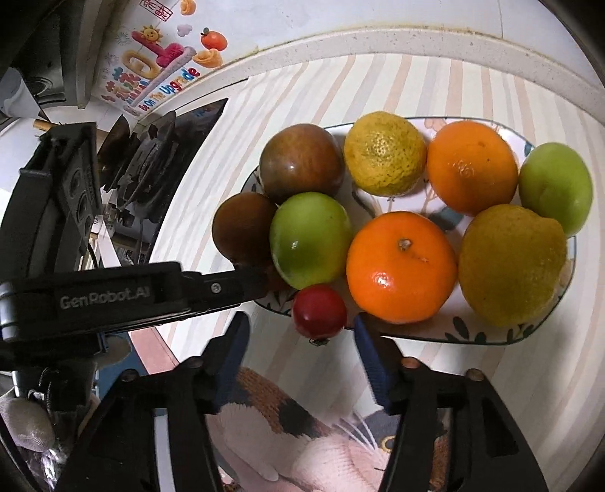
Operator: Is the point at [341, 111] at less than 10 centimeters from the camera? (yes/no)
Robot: No
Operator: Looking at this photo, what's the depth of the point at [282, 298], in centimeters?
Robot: Approx. 17.0 centimeters
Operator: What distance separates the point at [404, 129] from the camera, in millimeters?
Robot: Approx. 115 millimeters
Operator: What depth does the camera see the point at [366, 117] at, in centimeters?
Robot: Approx. 12.7 centimeters
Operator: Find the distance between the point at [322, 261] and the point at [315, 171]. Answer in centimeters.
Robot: Approx. 5.8 centimeters
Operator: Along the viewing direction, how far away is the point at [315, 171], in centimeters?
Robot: Approx. 14.3 centimeters
